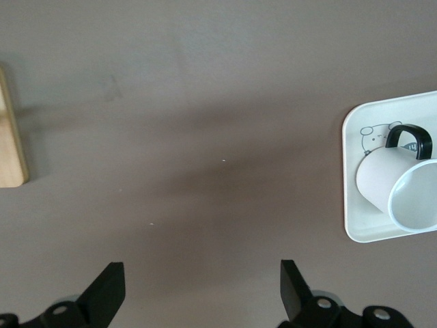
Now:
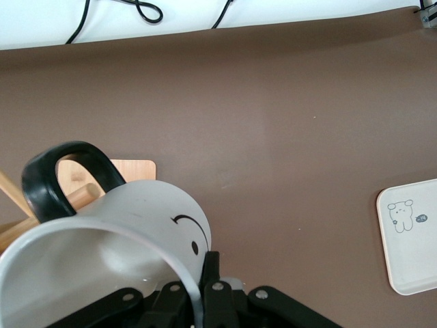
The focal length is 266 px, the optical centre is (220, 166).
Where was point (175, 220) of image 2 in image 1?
moved
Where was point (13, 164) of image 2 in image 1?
out of view
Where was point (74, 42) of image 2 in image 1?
out of view
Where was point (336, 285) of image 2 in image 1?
[273, 229]
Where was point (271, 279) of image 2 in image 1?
[185, 220]
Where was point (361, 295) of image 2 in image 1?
[305, 241]
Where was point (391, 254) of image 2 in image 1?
[354, 195]
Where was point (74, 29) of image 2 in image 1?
out of view
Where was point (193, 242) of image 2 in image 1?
moved
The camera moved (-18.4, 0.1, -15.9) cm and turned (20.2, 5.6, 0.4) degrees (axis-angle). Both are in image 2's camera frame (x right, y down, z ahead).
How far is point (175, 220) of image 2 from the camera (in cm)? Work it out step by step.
In image 1: it moved, so can't triangulate
Depth ≈ 13.2 cm
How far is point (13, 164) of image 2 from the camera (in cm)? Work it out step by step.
In image 1: out of view, so can't triangulate
Depth ≈ 44.2 cm
